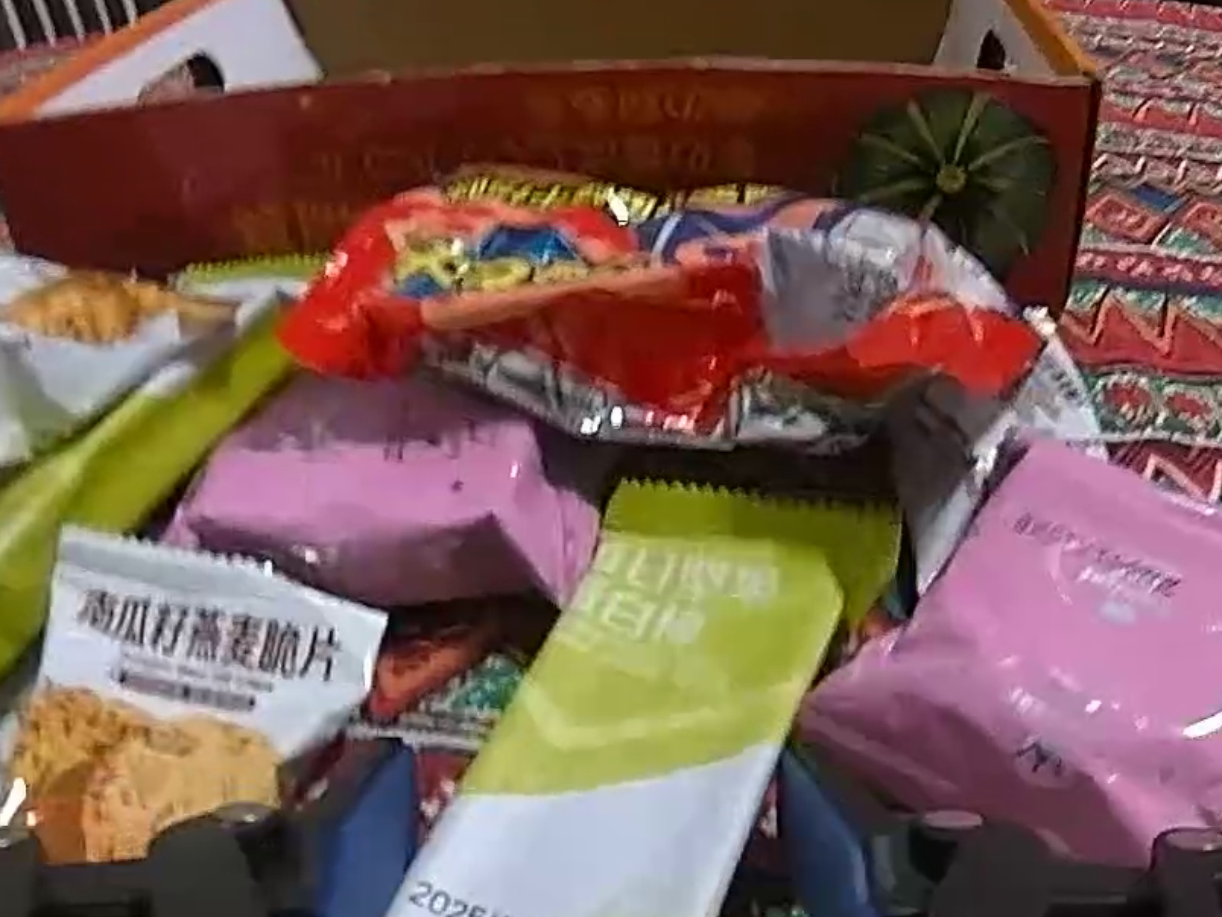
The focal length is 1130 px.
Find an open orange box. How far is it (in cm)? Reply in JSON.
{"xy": [537, 131], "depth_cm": 28.1}
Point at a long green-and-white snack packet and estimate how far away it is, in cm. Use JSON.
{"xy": [623, 756], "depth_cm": 16.2}
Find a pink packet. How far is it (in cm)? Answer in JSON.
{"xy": [1084, 651], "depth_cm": 16.2}
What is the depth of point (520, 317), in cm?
21.3
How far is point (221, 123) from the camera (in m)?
0.291
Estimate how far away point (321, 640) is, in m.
0.188
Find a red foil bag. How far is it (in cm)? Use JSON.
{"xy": [657, 315], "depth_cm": 21.9}
